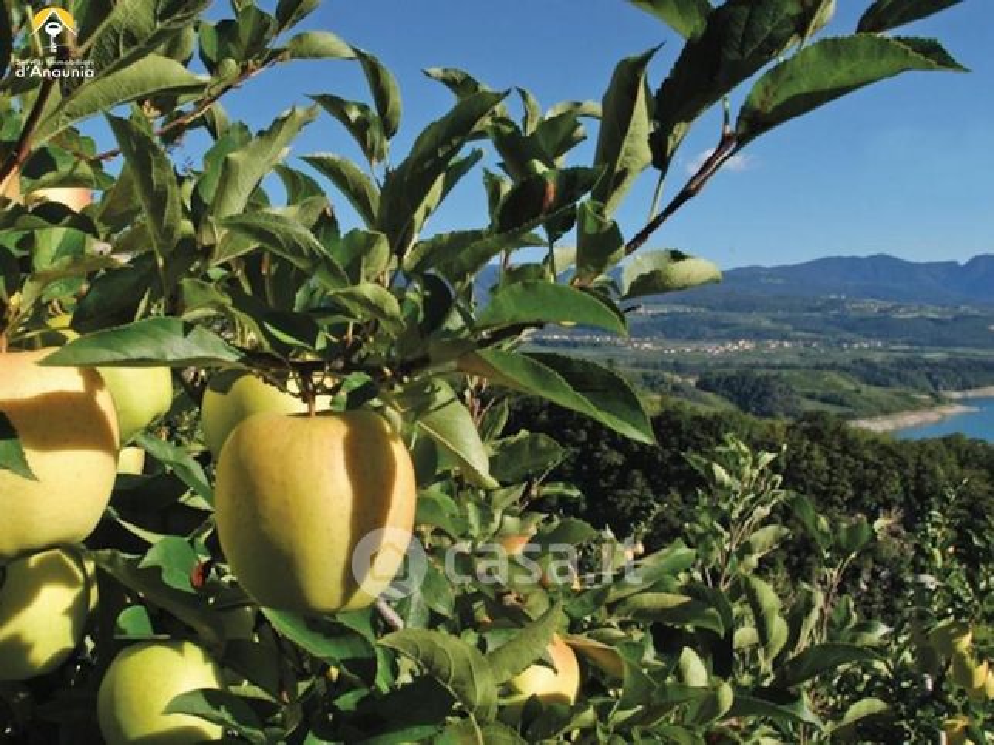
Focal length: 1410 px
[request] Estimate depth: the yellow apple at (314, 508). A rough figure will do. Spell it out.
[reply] Fifty-seven centimetres.
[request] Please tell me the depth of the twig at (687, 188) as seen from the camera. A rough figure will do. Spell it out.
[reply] Fifty-three centimetres.
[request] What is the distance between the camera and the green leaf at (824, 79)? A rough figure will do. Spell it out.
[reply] Fifty-two centimetres.
